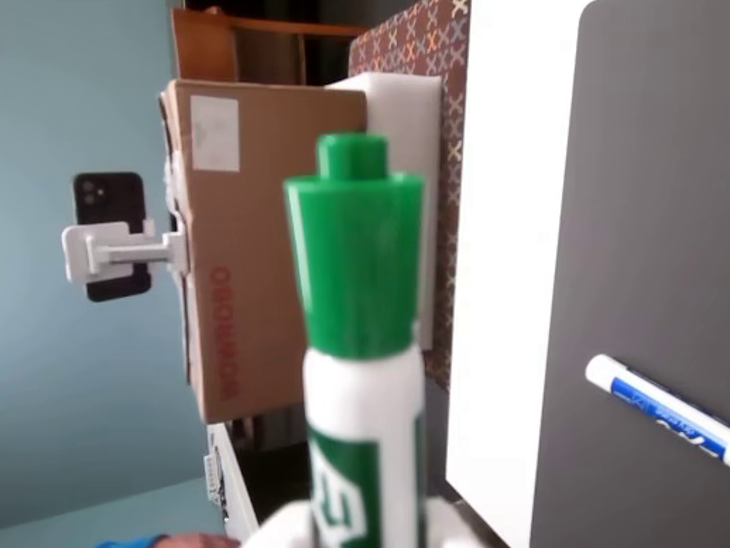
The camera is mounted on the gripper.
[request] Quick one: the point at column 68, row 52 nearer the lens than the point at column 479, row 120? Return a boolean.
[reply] false
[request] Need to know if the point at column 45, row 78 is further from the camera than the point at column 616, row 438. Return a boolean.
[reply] true
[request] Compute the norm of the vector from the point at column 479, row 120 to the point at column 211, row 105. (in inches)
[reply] around 13.5 in
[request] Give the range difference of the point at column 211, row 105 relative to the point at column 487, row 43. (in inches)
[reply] around 7.9 in
